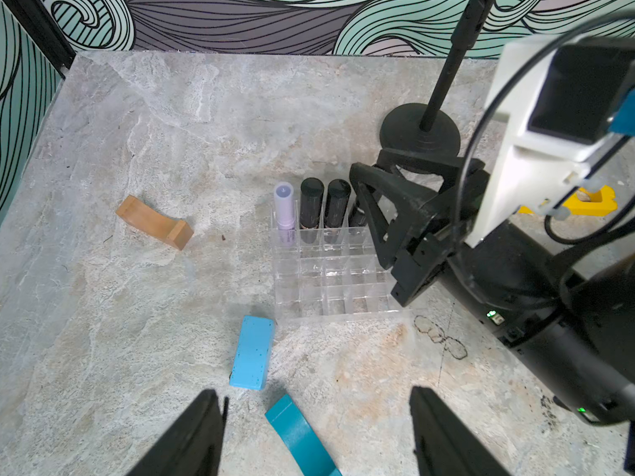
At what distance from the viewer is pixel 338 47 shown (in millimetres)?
491

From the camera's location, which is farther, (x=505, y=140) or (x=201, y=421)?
(x=505, y=140)

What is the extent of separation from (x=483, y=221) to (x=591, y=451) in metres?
0.275

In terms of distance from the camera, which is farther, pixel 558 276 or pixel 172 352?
pixel 172 352

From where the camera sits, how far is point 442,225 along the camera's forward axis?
185 mm

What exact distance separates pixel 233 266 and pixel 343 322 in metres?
0.133

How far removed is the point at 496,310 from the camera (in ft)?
0.586

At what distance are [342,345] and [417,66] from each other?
441mm

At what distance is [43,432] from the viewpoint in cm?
23.8

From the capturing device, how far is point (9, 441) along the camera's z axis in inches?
9.23

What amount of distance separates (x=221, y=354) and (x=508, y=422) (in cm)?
28.2

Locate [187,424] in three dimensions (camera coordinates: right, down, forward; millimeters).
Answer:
(-34, 46, 73)

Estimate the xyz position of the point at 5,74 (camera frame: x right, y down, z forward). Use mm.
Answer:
(-418, -206, 378)

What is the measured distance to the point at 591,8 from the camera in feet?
1.571

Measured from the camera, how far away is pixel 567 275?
156 mm

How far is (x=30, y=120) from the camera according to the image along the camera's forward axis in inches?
16.09

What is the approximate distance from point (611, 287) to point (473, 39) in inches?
9.93

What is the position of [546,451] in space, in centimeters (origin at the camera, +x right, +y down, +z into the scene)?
(21.3, 18.5, 25.6)

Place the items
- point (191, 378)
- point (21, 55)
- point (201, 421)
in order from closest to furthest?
point (201, 421) → point (191, 378) → point (21, 55)

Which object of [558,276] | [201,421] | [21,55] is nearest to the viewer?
[201,421]

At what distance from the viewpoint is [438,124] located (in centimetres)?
39.7

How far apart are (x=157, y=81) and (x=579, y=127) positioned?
496mm

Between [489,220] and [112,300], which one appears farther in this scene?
[112,300]
